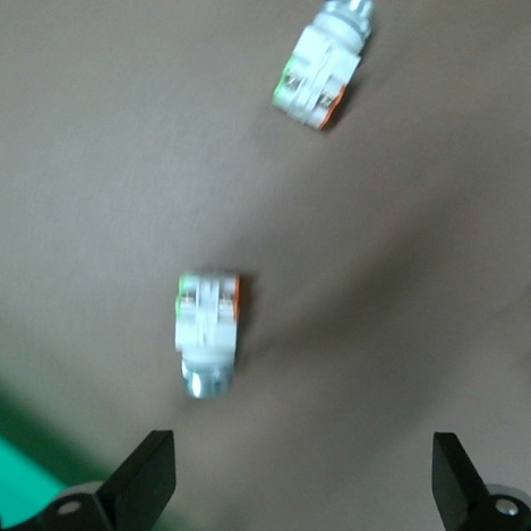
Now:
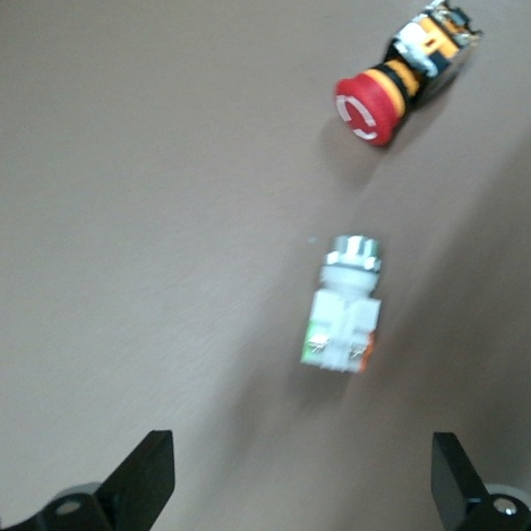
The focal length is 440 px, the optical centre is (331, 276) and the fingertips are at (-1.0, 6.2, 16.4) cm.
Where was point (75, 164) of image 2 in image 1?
out of view
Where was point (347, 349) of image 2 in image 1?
[317, 92]
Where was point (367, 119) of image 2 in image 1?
out of view
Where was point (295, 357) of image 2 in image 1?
[267, 97]
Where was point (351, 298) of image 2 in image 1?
[335, 45]
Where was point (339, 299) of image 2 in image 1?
[324, 41]
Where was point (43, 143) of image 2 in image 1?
out of view
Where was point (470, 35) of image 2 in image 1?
out of view
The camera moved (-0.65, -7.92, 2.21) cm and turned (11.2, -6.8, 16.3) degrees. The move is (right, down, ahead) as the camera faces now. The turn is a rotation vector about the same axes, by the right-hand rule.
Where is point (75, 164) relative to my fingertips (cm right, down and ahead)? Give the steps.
Same point in image 1: out of view, so can't triangulate
Depth ≈ 23.5 cm
Right of the camera ≈ -13.9 cm
Down from the camera ≈ -6.0 cm
Offset = (right, down, depth) - fingertips = (-13.9, -6.0, 23.5) - (-1.0, 6.2, 16.4) = (-12.9, -12.2, 7.1) cm
Between the fingers? no
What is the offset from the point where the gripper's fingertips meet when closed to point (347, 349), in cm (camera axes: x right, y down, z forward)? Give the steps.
Same point in image 1: (317, 92)
Lens distortion: small
With the camera's turn undone = (317, 92) rotated by (-11.2, 6.8, -16.3) degrees = (332, 189)
Disparity in y = 189 - 349 = -160 px
Pixels from centre = 189 - 276 = -87 px
Depth = (focal length * move down - pixels from centre * move ahead) / disparity = (440 * (-7.92) - (-87) * 2.21) / (-160) = (-3484.8 - (-192.27)) / (-160) = -3292.53 / (-160) = 20.6 cm
Right of the camera = (x - centre x) * depth / focal length = (347 - 331) * 20.6 / 440 = 0.7 cm
Down from the camera = (y - centre y) * depth / focal length = (349 - 276) * 20.6 / 440 = 3.4 cm
Offset = (right, down, depth) - fingertips = (0.7, 3.4, 20.6) - (-1.0, 6.2, 16.4) = (1.7, -2.8, 4.2) cm
Between the fingers? no
